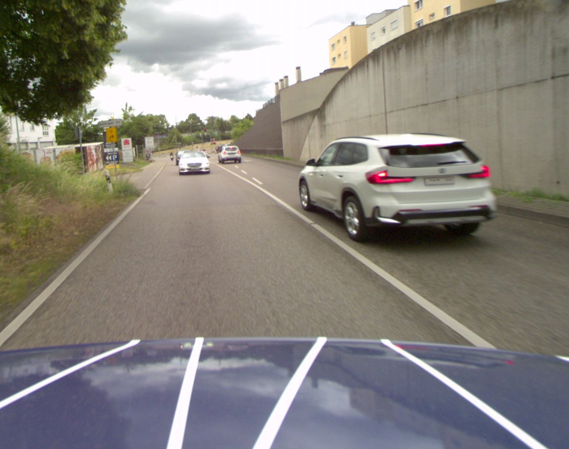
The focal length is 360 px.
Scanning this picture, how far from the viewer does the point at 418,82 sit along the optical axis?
11600mm

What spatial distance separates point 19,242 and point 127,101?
55.6m

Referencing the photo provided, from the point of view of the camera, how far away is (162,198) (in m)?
11.7

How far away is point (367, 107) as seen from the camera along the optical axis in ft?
49.7

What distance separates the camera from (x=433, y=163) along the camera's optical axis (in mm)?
4609

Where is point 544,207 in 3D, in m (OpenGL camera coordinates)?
(4.16, 0.39, -7.27)

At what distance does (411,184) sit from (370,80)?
1125cm

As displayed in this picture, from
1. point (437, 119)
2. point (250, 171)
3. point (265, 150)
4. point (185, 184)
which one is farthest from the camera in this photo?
point (265, 150)

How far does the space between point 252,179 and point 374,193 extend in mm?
9264

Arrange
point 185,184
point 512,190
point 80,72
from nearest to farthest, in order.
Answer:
point 512,190, point 80,72, point 185,184

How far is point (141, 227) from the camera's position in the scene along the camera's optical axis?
7.43m

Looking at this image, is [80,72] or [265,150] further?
[265,150]

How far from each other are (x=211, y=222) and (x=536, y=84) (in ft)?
22.9

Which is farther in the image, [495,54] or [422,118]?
[422,118]

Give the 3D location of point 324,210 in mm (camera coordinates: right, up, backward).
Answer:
(741, 335, -8021)

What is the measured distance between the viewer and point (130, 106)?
52.5 m

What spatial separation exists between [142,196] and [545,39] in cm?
1069

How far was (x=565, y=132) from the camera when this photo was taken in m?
7.70

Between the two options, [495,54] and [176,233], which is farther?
[495,54]

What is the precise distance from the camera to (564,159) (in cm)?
785

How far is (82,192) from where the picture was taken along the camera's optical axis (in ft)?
30.3

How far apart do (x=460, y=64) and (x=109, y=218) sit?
9.57m

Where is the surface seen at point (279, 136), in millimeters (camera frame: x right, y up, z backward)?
(-666, 8509, -35069)
